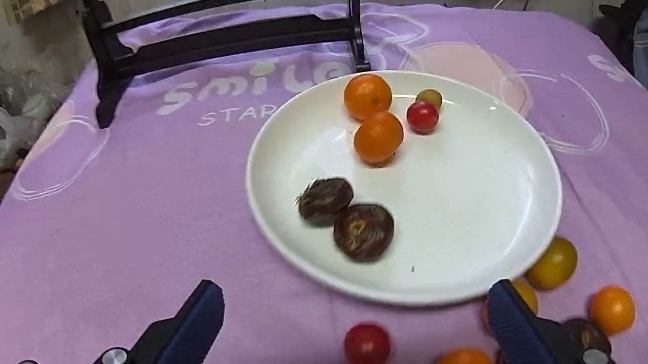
Which is smaller in real life, the red tomato at (367, 348) or the wrinkled brown fruit at (364, 230)?
The red tomato.
So to get the red tomato at (367, 348) to the white plate at (474, 196), are we moving it closer to the camera or farther from the camera?
Farther.
The red tomato at (367, 348) doesn't move. Which way, right or left, does the white plate at (474, 196) need to travel in the image to reach it?
Left.
